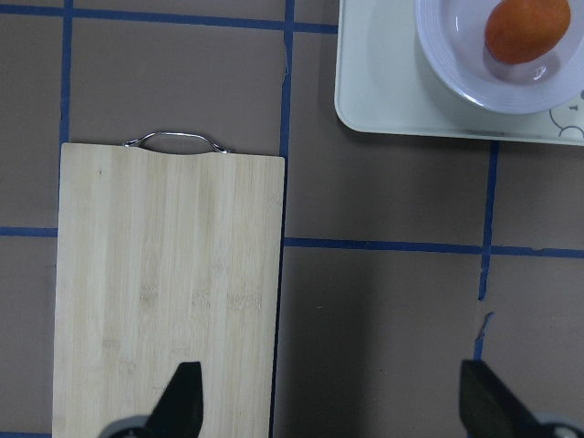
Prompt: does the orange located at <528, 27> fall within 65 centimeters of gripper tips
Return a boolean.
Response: true

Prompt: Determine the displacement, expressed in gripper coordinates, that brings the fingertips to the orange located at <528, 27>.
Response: right: 20.8 centimeters, up: 21.2 centimeters, forward: 26.6 centimeters

